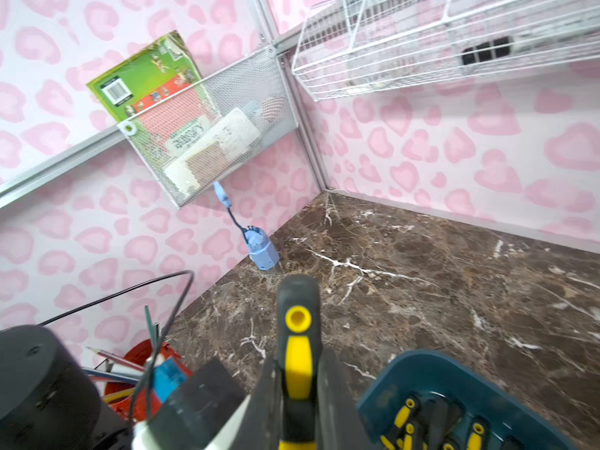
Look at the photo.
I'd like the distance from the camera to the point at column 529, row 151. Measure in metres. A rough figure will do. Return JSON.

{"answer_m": 0.39}

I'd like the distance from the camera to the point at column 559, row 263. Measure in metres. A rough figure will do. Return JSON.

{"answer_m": 0.37}

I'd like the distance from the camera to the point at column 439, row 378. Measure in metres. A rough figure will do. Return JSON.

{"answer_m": 0.29}

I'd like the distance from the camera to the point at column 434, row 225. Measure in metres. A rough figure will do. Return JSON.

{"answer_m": 0.52}

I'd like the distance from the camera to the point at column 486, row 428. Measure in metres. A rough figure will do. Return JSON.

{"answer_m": 0.26}

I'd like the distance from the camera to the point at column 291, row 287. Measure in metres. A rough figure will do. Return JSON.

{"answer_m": 0.09}

